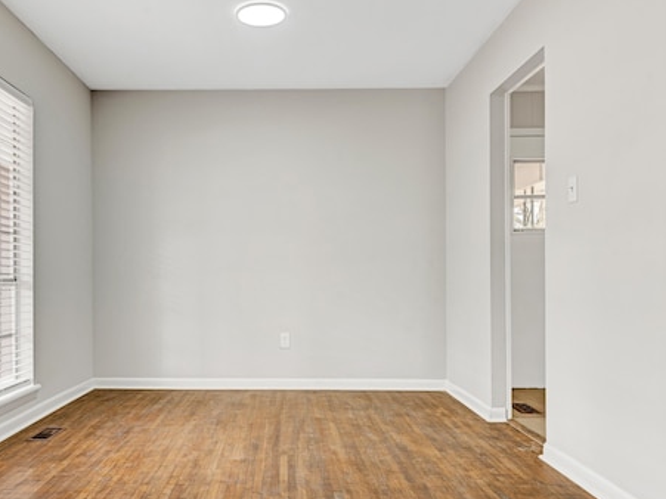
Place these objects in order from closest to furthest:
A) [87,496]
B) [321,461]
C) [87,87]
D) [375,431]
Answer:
[87,496]
[321,461]
[375,431]
[87,87]

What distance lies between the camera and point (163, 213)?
459 centimetres

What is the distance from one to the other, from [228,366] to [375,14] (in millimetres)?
2878

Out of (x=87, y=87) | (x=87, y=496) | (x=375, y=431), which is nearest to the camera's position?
(x=87, y=496)

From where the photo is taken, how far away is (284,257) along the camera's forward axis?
4659 millimetres

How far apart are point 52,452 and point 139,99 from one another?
9.78ft

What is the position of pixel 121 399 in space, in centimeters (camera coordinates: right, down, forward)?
(-162, 115, 409)

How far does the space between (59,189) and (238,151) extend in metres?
1.47

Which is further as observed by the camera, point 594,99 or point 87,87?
point 87,87

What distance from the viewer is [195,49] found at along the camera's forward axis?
3.79 meters

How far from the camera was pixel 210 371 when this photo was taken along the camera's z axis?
14.9 ft

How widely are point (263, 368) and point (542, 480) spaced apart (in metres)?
2.50

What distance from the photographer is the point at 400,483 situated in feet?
8.29

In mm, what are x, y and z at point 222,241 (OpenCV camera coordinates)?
(-937, -67, 4621)

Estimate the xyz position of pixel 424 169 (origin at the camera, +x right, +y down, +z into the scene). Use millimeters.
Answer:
(750, -666, 4781)

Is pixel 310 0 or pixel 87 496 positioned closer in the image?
pixel 87 496

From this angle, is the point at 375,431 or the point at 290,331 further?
the point at 290,331

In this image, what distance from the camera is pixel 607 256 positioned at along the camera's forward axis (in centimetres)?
242

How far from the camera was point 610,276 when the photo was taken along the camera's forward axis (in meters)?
2.39

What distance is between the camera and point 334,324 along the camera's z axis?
15.3 ft

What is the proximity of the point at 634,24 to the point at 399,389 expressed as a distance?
3.17 meters

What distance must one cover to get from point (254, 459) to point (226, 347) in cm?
188

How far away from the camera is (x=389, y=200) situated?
15.6ft
